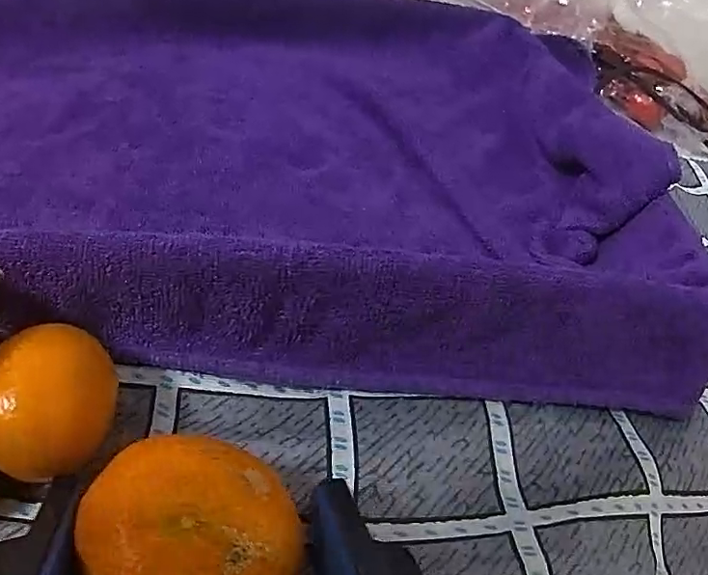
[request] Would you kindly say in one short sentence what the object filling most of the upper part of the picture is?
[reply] It is a purple towel.
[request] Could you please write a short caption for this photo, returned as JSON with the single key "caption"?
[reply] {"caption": "Two orange fruits beside a folded purple towel on a grey and white checked cloth"}
[request] Pixel (257, 264) from the big rough orange at (189, 544), distance? I need it in cm.
[reply] ~6.0 cm
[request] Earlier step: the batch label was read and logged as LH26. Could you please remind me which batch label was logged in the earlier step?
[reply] LH26
[request] Which has the lower depth value, the big rough orange at (189, 544) or the purple towel at (247, 187)?
[reply] the big rough orange
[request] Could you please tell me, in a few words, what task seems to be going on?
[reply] Picking up a piece of fruit
